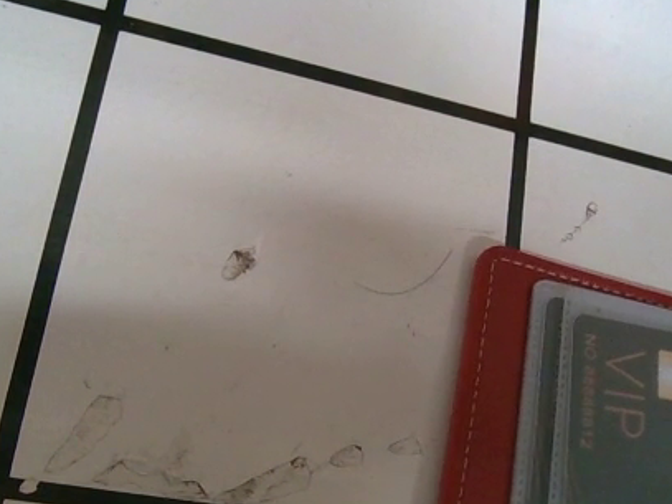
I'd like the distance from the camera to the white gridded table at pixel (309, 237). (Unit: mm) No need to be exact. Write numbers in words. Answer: one hundred forty-five millimetres
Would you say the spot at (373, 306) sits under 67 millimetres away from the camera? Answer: nope
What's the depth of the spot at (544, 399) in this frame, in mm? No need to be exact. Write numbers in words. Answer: one hundred thirty-nine millimetres
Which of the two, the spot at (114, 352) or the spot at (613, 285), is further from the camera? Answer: the spot at (613, 285)
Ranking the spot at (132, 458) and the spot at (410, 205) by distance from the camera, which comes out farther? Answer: the spot at (410, 205)
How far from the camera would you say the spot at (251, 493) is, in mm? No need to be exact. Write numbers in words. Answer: one hundred twenty-eight millimetres
